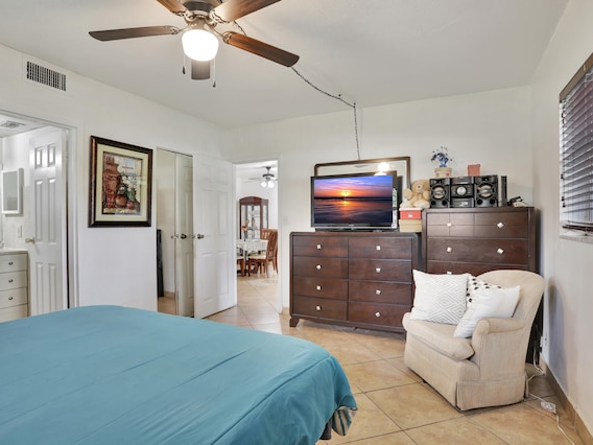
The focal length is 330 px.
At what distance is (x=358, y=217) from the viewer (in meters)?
3.69

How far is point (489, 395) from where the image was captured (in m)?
2.04

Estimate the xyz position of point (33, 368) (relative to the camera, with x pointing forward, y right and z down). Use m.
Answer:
(1.11, -0.85, 0.47)

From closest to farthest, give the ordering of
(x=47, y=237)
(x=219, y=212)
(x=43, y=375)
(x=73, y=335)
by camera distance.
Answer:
(x=43, y=375)
(x=73, y=335)
(x=47, y=237)
(x=219, y=212)

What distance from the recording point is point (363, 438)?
182cm

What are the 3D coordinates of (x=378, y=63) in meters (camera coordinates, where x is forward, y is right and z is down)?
(2.78, 0.69, -1.33)

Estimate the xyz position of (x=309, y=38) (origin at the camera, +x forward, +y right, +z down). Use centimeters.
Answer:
(241, 10, -133)

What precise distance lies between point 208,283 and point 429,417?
307 centimetres

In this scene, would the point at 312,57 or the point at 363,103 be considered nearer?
the point at 312,57

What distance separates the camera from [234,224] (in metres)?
4.87

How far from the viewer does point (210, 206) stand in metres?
4.43

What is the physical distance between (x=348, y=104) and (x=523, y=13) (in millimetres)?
1904

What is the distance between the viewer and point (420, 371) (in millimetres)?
2418

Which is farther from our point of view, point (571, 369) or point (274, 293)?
point (274, 293)

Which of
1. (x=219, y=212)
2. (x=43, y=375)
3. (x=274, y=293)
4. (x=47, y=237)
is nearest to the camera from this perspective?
(x=43, y=375)

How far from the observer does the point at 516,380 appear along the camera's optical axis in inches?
82.2

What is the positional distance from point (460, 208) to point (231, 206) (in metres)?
3.02

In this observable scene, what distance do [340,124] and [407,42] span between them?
1616 millimetres

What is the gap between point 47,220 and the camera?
329 cm

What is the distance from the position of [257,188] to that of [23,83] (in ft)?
21.6

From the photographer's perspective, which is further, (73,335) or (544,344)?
(544,344)

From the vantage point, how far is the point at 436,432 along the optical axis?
1.84 metres

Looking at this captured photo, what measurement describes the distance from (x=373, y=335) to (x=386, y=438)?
168 cm
